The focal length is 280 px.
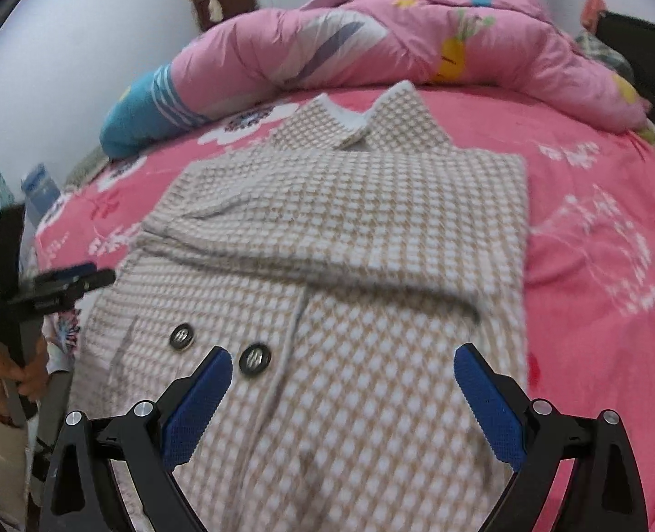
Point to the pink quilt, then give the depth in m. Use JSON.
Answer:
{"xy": [382, 40], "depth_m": 0.452}

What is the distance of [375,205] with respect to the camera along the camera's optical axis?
0.743ft

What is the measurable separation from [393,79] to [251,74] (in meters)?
0.345

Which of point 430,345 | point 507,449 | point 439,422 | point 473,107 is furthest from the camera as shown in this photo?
point 473,107

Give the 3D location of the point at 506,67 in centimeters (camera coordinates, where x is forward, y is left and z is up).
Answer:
(40.3, -38.0, 44.0)

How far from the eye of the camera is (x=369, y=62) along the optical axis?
496 mm

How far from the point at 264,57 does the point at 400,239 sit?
0.603 meters

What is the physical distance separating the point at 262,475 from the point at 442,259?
18.5cm

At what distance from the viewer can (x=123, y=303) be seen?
0.260 meters

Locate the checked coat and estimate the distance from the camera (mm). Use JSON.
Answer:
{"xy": [359, 228], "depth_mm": 217}

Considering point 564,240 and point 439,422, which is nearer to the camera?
point 439,422

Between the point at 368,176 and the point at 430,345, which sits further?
the point at 368,176

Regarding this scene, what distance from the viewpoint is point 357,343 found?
0.584ft

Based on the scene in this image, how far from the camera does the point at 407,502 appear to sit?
0.359 ft

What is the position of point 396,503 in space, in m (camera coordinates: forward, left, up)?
(0.110, -0.036, -0.131)

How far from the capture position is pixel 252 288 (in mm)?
224

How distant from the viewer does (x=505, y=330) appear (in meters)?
0.140

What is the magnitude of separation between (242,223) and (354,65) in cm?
50.6

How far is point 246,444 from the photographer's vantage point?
5.67 inches
